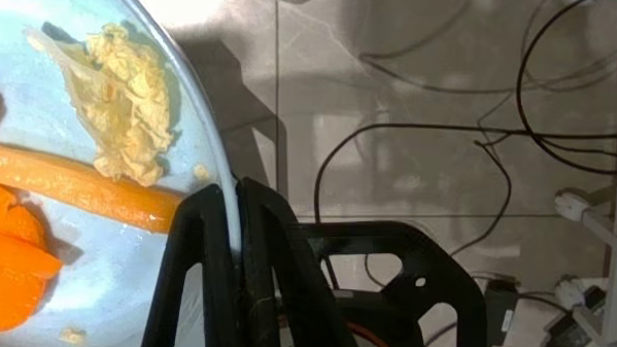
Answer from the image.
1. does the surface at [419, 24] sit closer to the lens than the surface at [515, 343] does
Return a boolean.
True
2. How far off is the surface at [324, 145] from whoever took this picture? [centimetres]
~116.2 centimetres
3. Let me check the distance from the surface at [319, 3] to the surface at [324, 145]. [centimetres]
~23.0 centimetres
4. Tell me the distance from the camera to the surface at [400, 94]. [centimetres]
~114.7 centimetres
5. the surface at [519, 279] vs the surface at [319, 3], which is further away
The surface at [519, 279]
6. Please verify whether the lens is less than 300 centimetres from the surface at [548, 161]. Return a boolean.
True
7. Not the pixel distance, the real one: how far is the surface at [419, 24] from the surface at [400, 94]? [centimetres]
~11.1 centimetres
